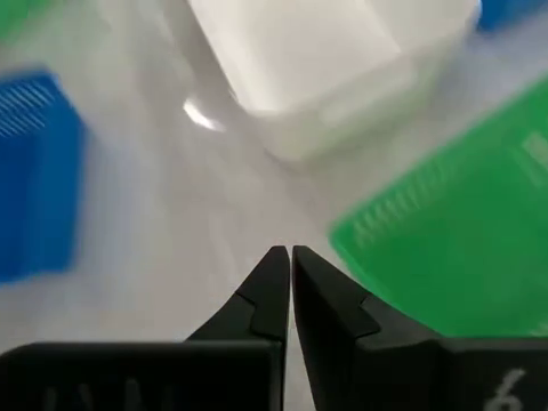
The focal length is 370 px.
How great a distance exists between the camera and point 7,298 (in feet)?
0.893

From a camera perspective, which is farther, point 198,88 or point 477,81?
point 198,88

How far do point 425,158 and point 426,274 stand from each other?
0.079m

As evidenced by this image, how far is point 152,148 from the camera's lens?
291mm

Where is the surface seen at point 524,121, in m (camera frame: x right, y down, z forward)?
(0.166, -0.056, 0.249)

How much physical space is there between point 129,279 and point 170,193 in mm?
68

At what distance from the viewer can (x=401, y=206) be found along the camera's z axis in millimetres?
245

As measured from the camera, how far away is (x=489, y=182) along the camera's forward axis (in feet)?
0.791

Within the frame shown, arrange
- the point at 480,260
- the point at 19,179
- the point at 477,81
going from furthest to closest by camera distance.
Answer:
the point at 19,179 > the point at 477,81 > the point at 480,260

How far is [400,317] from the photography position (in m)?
0.066

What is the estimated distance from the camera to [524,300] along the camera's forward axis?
216 mm

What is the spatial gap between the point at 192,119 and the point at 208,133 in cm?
2.0

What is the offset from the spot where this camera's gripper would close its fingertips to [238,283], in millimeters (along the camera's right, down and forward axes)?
(-31, 33, 138)

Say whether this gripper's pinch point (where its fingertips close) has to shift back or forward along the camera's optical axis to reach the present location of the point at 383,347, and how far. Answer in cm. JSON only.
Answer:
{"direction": "back", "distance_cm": 5.9}

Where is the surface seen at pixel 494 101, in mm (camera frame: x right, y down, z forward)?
(152, -72, 259)

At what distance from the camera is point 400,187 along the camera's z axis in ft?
0.818

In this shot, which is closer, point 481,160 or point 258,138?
point 481,160

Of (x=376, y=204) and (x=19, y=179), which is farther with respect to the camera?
(x=19, y=179)

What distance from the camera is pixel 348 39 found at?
0.966 feet

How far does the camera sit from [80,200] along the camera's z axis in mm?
287

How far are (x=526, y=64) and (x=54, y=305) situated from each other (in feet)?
1.241

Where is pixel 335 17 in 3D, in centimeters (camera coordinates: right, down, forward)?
(4.9, -15.3, 30.3)

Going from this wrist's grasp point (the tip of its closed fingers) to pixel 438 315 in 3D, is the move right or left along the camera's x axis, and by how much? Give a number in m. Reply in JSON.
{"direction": "right", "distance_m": 0.089}

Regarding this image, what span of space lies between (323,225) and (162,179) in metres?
0.126

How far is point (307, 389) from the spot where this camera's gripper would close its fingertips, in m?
0.145

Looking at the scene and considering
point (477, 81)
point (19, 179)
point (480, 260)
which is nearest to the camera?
point (480, 260)

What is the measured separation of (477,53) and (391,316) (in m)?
0.276
